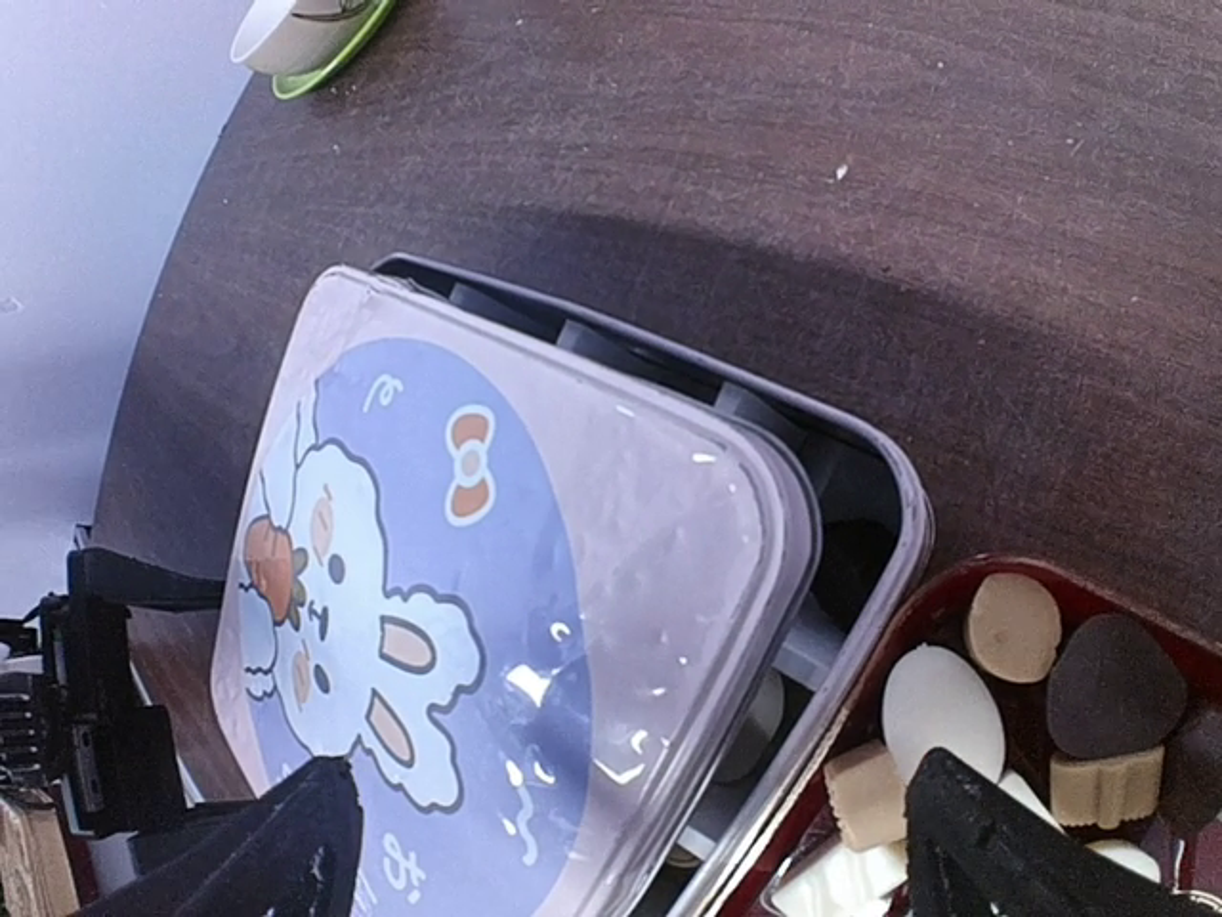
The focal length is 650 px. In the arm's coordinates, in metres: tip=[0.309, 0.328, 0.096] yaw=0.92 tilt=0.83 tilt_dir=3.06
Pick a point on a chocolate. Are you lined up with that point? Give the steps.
Chocolate: at (1117, 692)
Going straight down, the gripper lands at: (650, 792)
Gap right in the image ~ 0.084 m
Gap up in the image ~ 0.005 m
Image right, in the arm's axes = (cos(yaw), sin(yaw)) = (cos(0.92), sin(0.92)) = (0.606, 0.796)
Image up, in the arm's axes = (-sin(yaw), cos(yaw)) = (-0.796, 0.606)
Move = gap right * image right + gap up * image up = 0.084 * (0.606, 0.796) + 0.005 * (-0.796, 0.606) = (0.047, 0.070) m
New position = tip + move = (0.309, 0.328) + (0.047, 0.070) = (0.356, 0.398) m
Length of the move = sqrt(0.047**2 + 0.070**2) = 0.084 m
Lined up (within 0.02 m)? 0.084 >= 0.02, so no
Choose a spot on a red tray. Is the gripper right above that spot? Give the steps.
Red tray: at (930, 616)
Going straight down, the gripper lands at: (650, 792)
Gap right in the image ~ 0.041 m
Gap up in the image ~ 0.027 m
Image right, in the arm's axes = (cos(yaw), sin(yaw)) = (cos(0.92), sin(0.92)) = (0.606, 0.796)
Image up, in the arm's axes = (-sin(yaw), cos(yaw)) = (-0.796, 0.606)
Move = gap right * image right + gap up * image up = 0.041 * (0.606, 0.796) + 0.027 * (-0.796, 0.606) = (0.003, 0.049) m
New position = tip + move = (0.309, 0.328) + (0.003, 0.049) = (0.312, 0.377) m
Length of the move = sqrt(0.003**2 + 0.049**2) = 0.049 m
Lined up (within 0.02 m)? 0.049 >= 0.02, so no
